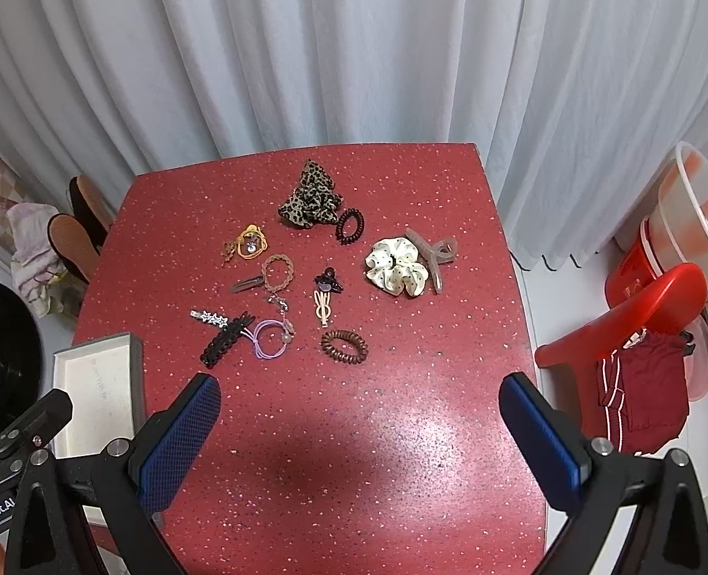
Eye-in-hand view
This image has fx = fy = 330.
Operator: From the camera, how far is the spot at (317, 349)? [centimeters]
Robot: 42.4 cm
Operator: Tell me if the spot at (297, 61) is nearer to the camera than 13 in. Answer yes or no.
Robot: no
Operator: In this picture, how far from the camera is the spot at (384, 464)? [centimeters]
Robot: 35.2 cm
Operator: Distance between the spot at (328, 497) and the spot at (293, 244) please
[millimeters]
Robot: 362 mm
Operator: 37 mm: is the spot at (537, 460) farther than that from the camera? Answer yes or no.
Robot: yes
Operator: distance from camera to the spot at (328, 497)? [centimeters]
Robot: 33.6 cm
